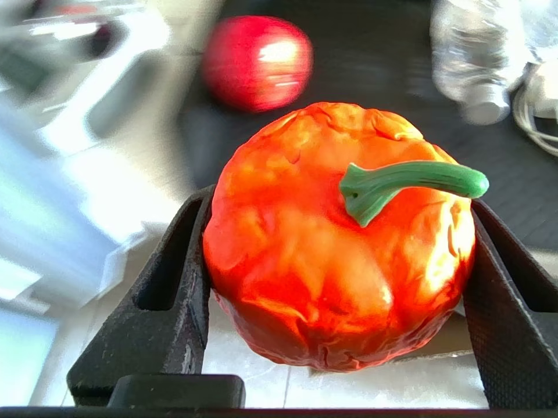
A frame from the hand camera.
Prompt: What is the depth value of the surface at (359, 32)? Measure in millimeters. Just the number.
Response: 408

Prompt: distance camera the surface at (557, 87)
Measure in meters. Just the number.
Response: 0.312

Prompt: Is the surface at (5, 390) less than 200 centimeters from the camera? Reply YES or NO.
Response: YES.

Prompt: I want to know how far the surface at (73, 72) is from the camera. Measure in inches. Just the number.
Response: 13.5

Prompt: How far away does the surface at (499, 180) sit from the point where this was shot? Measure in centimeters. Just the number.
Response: 31.0

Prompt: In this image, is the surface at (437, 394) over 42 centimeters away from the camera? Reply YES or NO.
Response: YES.

